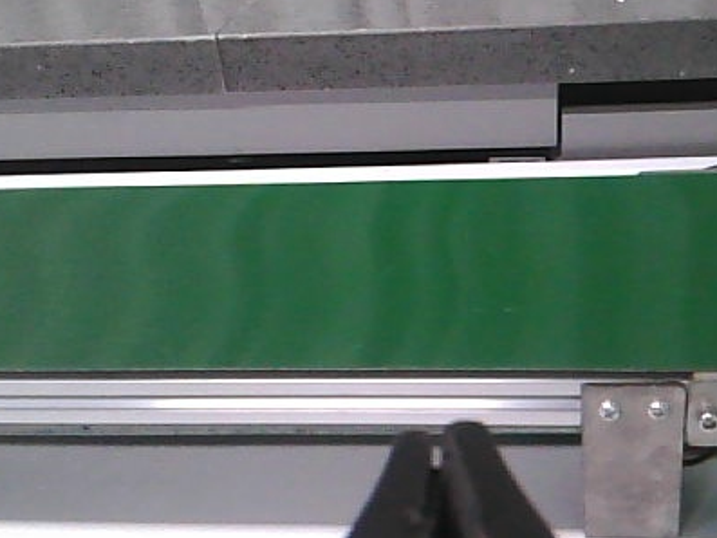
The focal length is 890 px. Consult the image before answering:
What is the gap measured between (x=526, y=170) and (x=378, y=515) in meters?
0.526

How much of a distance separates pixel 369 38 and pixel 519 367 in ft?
1.090

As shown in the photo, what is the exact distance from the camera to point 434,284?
0.353 m

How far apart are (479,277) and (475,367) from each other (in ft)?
0.194

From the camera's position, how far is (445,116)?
0.607 m

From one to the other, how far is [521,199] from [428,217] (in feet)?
0.146

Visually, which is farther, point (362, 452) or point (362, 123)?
point (362, 123)

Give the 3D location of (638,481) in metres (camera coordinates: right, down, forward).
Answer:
(0.098, 0.074, 0.307)

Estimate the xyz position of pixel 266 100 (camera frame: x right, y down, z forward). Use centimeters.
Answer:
(-6.3, -11.6, 61.6)

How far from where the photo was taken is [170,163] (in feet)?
2.156

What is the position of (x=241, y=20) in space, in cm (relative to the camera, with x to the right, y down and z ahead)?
(-8.1, -17.2, 62.3)

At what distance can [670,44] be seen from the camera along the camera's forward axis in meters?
0.540

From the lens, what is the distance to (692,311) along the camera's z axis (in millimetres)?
316

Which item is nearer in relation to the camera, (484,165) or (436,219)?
(436,219)

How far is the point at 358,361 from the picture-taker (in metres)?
0.313

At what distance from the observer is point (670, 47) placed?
542mm

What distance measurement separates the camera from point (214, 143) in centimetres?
64.2

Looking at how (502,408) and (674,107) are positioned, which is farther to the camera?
(674,107)

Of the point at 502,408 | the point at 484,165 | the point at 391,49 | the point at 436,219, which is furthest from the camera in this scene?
the point at 484,165

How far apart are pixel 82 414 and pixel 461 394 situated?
0.453ft

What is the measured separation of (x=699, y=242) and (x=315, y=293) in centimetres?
15.9

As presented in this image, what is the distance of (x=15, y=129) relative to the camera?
0.656 metres

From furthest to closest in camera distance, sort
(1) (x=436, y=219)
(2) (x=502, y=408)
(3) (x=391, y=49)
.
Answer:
(3) (x=391, y=49) > (1) (x=436, y=219) > (2) (x=502, y=408)
